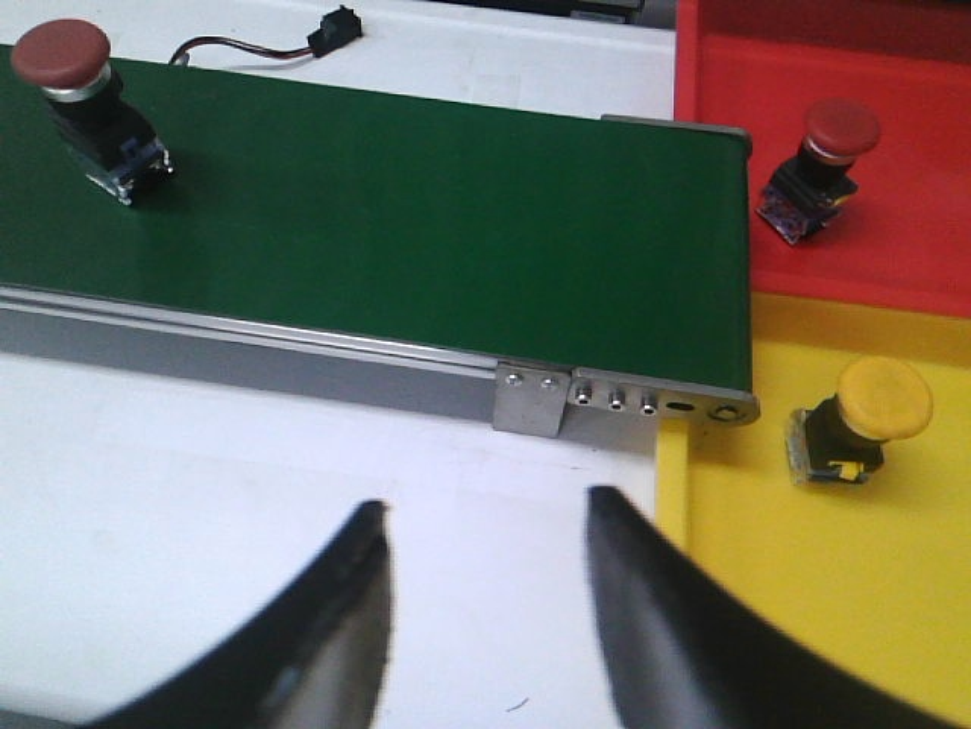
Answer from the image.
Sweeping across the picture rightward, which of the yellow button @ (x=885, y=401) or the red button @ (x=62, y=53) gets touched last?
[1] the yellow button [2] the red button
1
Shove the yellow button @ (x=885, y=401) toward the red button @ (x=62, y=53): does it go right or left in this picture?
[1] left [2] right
1
